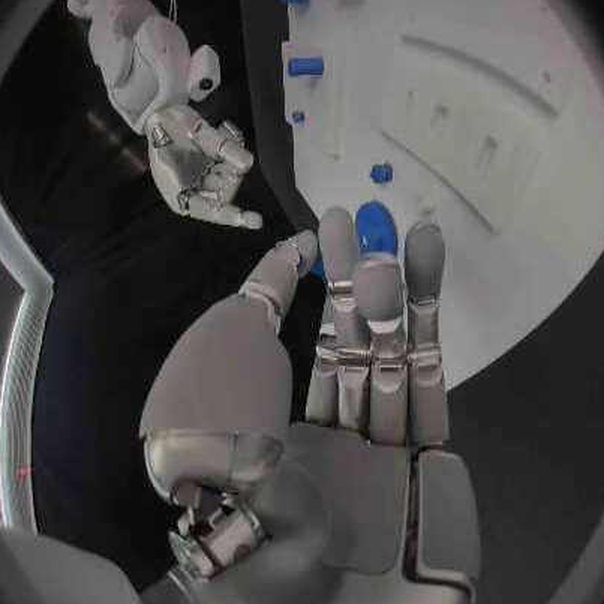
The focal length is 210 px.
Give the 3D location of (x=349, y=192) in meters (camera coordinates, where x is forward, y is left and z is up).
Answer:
(0.232, -0.058, 0.106)

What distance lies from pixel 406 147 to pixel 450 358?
0.496 feet

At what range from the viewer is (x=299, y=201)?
42.6cm

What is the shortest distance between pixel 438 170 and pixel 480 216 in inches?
1.48

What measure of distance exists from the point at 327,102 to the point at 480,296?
0.210m

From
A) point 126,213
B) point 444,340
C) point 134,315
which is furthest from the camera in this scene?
point 126,213

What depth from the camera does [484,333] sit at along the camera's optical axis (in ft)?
0.389

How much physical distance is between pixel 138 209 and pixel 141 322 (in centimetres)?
73.1

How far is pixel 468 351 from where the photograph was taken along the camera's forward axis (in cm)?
13.8

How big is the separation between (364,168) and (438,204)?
0.296 ft

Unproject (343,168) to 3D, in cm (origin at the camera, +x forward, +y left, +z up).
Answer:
(22.6, -5.0, 12.9)

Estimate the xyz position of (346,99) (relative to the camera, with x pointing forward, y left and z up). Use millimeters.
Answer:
(168, -45, 164)

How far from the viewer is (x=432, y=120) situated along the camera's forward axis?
9.9 centimetres

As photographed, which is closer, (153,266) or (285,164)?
(285,164)

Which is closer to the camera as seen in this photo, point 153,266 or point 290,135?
point 290,135

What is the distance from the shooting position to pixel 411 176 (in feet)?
0.467

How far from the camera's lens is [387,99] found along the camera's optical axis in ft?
0.413

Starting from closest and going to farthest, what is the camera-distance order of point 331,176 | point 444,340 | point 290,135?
point 444,340 → point 331,176 → point 290,135

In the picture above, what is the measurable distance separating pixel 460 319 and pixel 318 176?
24.7cm

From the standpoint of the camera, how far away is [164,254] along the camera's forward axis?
33.80 inches

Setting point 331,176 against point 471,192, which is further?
point 331,176

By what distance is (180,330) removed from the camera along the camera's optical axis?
2.279 ft

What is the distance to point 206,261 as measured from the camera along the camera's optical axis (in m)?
0.828
